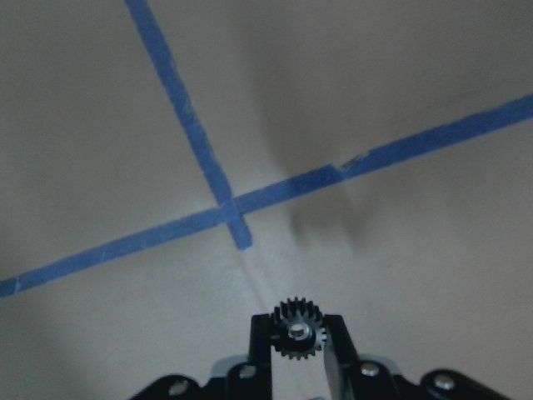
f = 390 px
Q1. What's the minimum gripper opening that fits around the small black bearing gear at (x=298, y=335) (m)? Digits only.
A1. 0.020

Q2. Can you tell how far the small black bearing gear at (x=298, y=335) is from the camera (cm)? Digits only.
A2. 14.5

